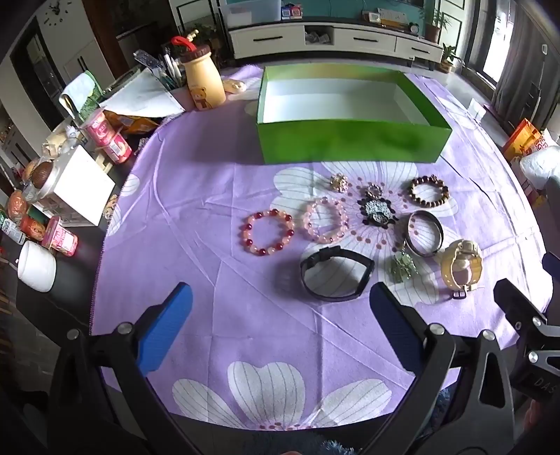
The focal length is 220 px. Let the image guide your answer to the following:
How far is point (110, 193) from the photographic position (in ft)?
1.053

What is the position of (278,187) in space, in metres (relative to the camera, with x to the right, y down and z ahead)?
(-0.002, -0.044, 0.277)

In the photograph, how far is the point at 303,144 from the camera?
26.2 cm

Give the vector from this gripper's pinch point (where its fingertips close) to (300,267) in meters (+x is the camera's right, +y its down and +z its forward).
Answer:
(0.022, 0.014, 0.094)

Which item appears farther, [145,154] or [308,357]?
[145,154]

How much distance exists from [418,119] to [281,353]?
0.413 meters

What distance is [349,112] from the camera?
1.130 feet

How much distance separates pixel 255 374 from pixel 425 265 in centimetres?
22.2

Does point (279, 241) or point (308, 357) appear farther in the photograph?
point (279, 241)

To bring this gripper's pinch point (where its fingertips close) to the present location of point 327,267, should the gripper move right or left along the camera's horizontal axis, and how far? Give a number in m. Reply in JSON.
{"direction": "right", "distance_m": 0.051}

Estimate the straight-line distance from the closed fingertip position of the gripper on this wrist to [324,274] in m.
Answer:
0.102

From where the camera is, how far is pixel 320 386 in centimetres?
16.1

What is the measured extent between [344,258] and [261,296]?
0.098 metres

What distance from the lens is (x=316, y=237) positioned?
23.6 cm

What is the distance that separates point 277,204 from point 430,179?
0.229m

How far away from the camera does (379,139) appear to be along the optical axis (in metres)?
0.246

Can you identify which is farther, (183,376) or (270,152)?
(270,152)

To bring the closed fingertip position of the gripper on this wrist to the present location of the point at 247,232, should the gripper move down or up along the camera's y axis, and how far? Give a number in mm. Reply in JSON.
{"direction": "up", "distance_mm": 23}

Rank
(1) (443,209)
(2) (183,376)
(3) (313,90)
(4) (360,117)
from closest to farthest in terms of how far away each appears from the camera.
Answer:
1. (2) (183,376)
2. (1) (443,209)
3. (4) (360,117)
4. (3) (313,90)

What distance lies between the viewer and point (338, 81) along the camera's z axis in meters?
0.353

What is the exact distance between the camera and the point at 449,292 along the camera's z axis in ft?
0.608

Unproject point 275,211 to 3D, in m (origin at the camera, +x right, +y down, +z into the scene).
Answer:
(-0.006, -0.012, 0.257)

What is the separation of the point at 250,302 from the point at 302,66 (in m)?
0.401

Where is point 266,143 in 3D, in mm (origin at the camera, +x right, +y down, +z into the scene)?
(-17, -100, 261)

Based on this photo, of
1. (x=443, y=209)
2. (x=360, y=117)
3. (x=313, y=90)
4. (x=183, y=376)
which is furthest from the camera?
(x=313, y=90)

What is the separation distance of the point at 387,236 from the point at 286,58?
1905mm

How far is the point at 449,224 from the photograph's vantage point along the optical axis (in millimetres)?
225
